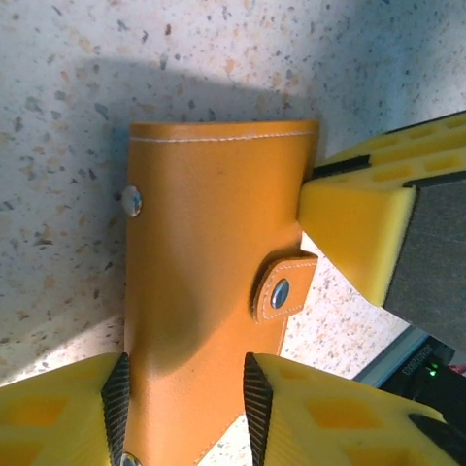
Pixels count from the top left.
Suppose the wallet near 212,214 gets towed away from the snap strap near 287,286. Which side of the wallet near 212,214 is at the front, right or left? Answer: Left
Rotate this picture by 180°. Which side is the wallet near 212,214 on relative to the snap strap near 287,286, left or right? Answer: Right
